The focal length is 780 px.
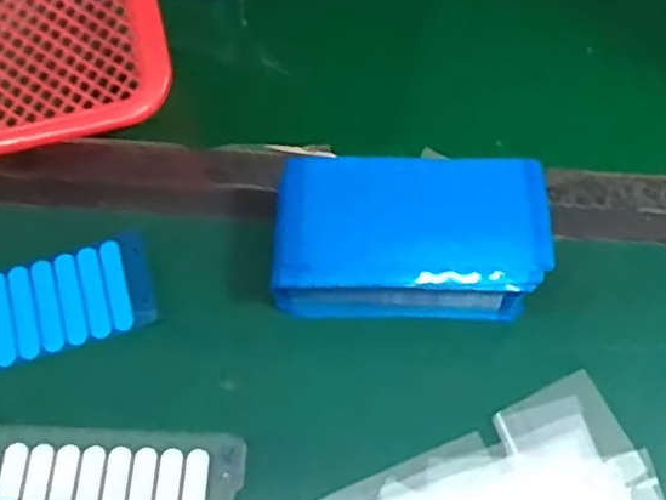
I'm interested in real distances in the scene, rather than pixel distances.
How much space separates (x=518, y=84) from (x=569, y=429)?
0.957ft

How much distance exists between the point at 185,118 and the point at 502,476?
12.00 inches

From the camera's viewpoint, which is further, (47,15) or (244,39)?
(244,39)

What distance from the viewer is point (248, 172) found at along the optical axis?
43.6cm

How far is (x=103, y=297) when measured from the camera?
0.397 meters

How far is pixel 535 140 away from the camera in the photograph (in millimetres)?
582

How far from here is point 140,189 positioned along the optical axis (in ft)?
1.399

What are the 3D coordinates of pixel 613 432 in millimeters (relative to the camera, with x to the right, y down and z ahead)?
(134, 87, 366)

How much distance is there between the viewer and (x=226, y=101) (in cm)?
52.3

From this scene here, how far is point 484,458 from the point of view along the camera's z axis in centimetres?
36.4

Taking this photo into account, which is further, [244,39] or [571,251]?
[244,39]

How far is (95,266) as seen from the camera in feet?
1.317

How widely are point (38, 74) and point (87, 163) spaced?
59mm

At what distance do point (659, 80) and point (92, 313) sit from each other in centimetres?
43.4

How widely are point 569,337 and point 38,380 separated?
26.3cm

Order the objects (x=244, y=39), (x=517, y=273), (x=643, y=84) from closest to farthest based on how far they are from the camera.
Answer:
(x=517, y=273) < (x=244, y=39) < (x=643, y=84)

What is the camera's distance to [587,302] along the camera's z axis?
394 mm

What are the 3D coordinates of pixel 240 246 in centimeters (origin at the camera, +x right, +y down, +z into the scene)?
(-4.7, -0.2, 40.1)

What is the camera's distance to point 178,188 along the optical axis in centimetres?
42.5

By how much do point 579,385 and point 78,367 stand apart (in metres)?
0.245

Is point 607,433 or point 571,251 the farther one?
point 571,251

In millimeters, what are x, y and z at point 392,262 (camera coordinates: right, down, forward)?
(27, 6, 352)

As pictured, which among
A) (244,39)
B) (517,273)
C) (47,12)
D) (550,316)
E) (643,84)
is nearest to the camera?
(517,273)
